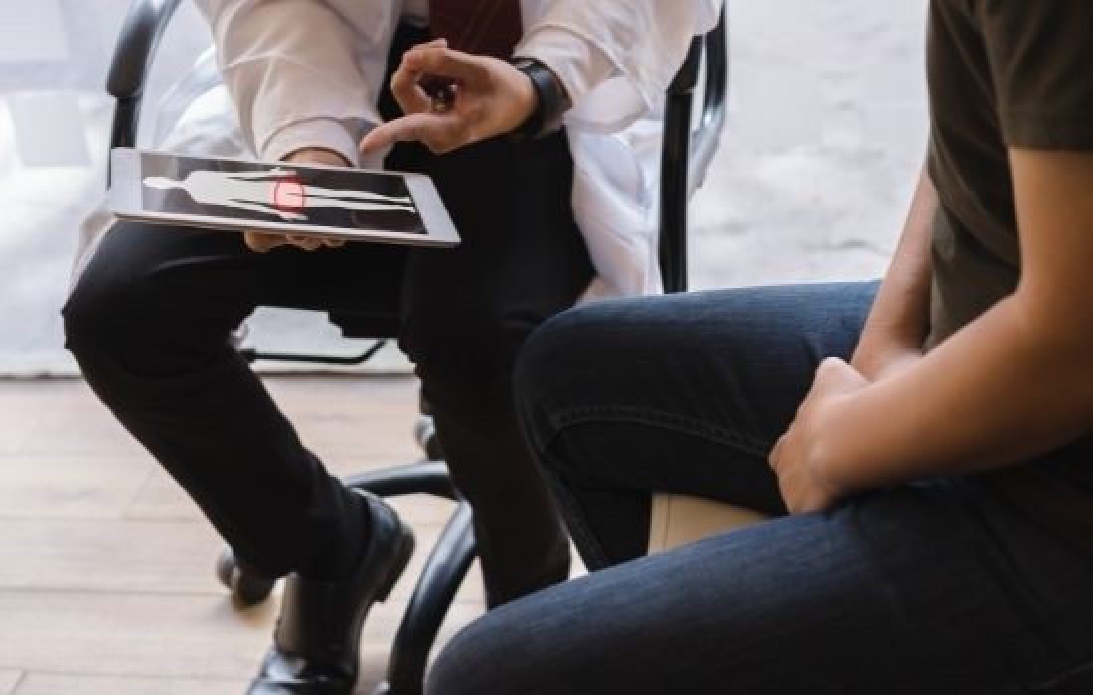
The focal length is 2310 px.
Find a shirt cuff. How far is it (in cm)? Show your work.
Location: (312, 138)
Edge pixels: (259, 149), (356, 138)
Apparent size = √((356 - 259)² + (149 - 138)²) = 98 px
Real size ≈ 7.3 cm
Distance from the camera = focal length · real size / apparent size = 2310 · 7.3 / 98 = 172.1 cm
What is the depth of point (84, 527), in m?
2.225
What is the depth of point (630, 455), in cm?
154.9
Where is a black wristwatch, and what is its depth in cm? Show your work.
Location: (547, 100)
Edge pixels: (537, 60), (545, 136)
Apparent size = √((545 - 537)² + (136 - 60)²) = 76 px
Real size ≈ 5.6 cm
Distance from the camera = focal length · real size / apparent size = 2310 · 5.6 / 76 = 170.2 cm
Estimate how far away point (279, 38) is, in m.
1.764
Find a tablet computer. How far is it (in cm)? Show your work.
Location: (277, 199)
Edge pixels: (114, 183), (448, 215)
Apparent size = √((448 - 114)² + (215 - 183)²) = 336 px
Real size ≈ 23.1 cm
Distance from the camera = focal length · real size / apparent size = 2310 · 23.1 / 336 = 158.8 cm
